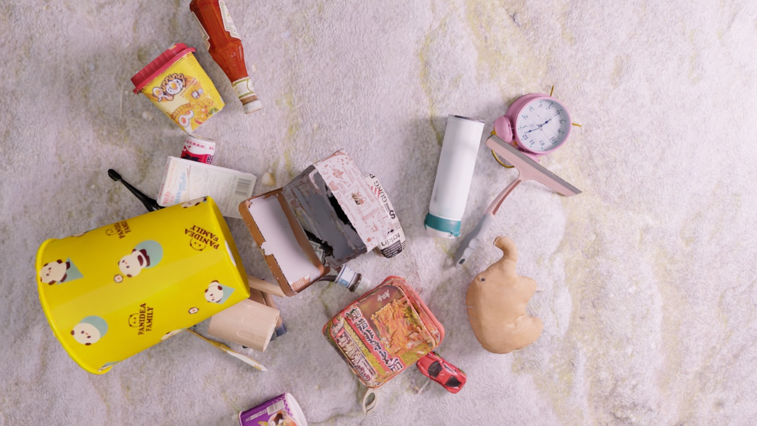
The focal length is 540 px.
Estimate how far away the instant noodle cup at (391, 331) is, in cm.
102.4
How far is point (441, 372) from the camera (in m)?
1.054
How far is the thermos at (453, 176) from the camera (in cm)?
98.8
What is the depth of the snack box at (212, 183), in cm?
95.6
